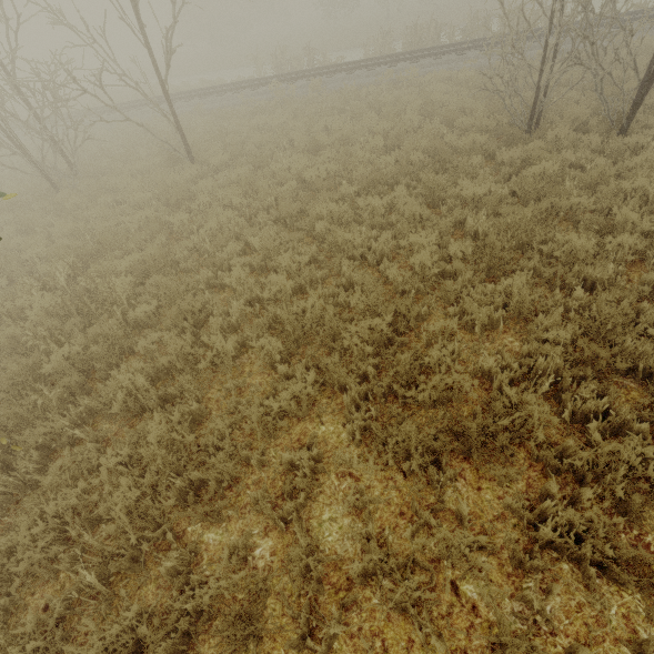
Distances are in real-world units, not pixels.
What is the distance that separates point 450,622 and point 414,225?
5.76 metres

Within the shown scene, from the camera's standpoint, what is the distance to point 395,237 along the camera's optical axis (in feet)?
22.6

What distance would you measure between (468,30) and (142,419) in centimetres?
2535

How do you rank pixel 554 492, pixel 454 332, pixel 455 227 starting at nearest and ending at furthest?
pixel 554 492
pixel 454 332
pixel 455 227

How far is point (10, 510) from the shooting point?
4140 mm

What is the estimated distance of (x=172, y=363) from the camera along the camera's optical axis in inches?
214

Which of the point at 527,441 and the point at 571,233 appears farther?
the point at 571,233

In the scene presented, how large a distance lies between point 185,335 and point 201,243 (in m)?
2.96

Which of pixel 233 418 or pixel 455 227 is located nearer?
pixel 233 418

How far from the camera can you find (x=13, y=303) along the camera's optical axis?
21.5 feet

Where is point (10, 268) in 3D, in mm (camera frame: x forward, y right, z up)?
(8275, -7288, 1369)

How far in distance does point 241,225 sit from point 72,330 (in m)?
3.81

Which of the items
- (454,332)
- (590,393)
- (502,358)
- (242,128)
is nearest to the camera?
(590,393)

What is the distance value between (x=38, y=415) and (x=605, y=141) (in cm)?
1154

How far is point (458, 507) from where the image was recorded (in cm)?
330

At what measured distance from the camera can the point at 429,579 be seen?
288 centimetres

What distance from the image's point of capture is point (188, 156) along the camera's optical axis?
37.5 feet

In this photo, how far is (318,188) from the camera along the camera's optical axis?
27.1ft

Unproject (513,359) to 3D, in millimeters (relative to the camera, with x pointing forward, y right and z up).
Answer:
(4207, 2222, -378)

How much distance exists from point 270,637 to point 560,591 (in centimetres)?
235

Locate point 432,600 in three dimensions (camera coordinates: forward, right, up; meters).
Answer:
(3.04, 0.88, -2.28)

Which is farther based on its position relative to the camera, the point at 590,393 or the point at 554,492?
the point at 590,393

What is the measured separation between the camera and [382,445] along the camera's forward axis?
3923mm
